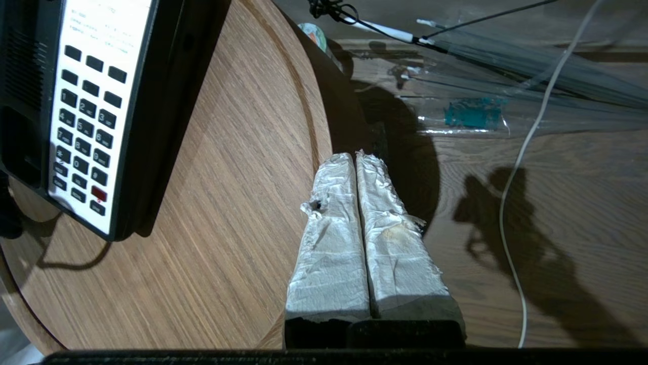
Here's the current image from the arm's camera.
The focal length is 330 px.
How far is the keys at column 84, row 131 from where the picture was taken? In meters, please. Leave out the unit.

0.235

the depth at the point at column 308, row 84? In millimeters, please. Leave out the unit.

216

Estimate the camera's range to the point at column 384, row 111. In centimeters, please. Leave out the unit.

80.6

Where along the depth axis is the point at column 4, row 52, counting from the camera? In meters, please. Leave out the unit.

0.219

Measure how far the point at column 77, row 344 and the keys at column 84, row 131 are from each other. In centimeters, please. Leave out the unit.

22.1

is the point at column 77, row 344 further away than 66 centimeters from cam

no

